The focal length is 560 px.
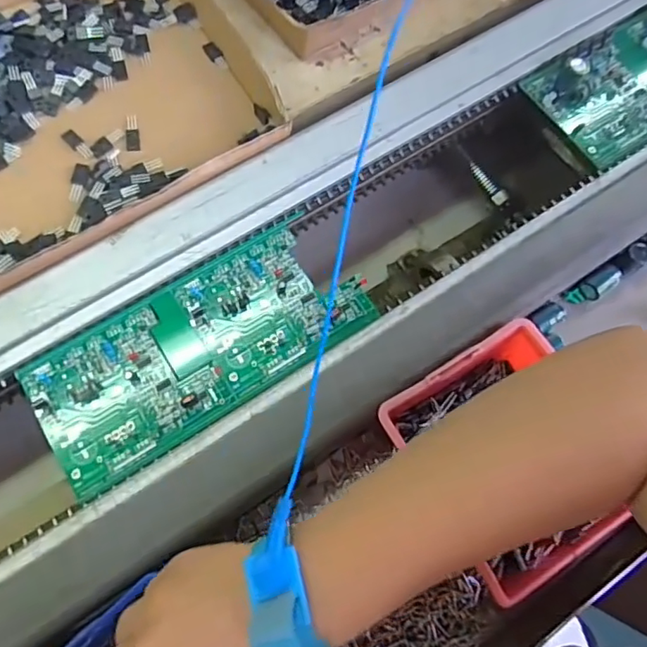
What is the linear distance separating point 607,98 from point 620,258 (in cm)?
12.6

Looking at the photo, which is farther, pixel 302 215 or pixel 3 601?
pixel 302 215

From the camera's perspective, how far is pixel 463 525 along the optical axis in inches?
11.18

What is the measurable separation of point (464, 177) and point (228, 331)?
273mm

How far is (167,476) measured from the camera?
1.073 feet

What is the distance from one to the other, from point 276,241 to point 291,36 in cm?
17.8

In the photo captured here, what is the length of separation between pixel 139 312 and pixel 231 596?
0.187 m

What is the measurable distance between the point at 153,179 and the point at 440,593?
338mm

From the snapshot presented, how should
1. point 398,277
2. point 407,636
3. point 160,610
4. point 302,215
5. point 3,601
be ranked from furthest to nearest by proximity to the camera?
point 398,277 → point 302,215 → point 407,636 → point 3,601 → point 160,610

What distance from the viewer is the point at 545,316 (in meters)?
0.429

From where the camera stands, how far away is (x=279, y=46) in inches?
17.87

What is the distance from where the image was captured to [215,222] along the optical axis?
0.381m

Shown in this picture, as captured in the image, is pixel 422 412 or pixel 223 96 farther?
pixel 223 96

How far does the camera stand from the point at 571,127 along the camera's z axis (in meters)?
0.445

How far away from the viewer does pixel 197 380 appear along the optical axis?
0.354 m

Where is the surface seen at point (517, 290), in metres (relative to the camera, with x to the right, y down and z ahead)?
(0.129, -0.023, 0.389)

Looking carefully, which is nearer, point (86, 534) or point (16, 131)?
point (86, 534)

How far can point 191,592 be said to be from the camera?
26.1cm

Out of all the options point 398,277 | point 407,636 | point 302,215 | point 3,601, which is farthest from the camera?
point 398,277

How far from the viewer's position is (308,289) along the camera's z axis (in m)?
0.379

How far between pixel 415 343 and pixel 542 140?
0.284m

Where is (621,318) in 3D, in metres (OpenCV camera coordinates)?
(0.238, -0.005, 0.474)

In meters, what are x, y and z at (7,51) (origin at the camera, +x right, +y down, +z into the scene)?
(-0.241, -0.207, 0.399)
